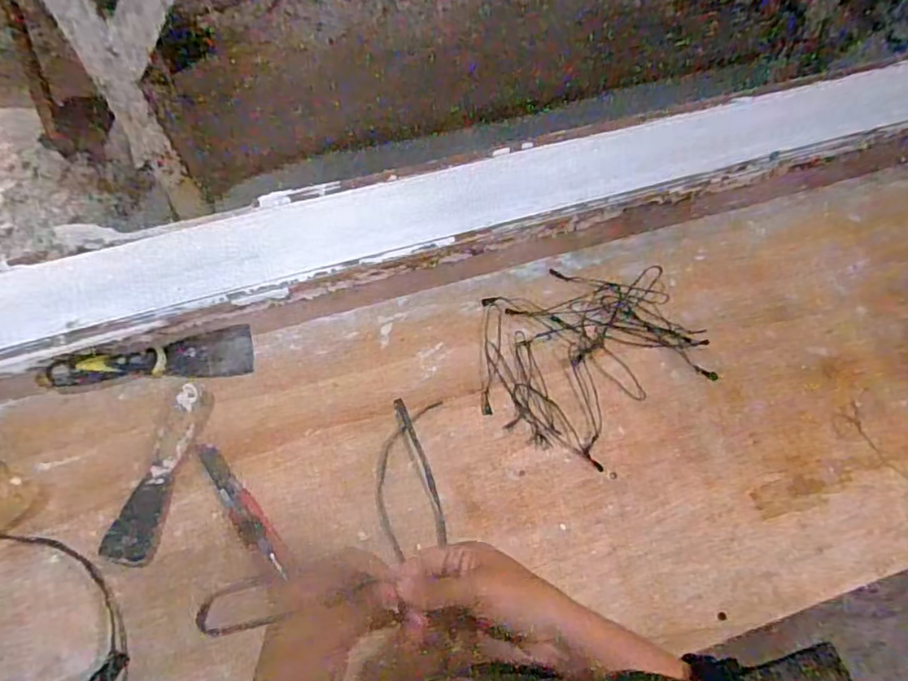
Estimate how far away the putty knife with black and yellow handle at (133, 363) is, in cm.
61.2
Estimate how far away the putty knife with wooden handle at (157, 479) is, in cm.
56.6
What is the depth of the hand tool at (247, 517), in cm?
56.3
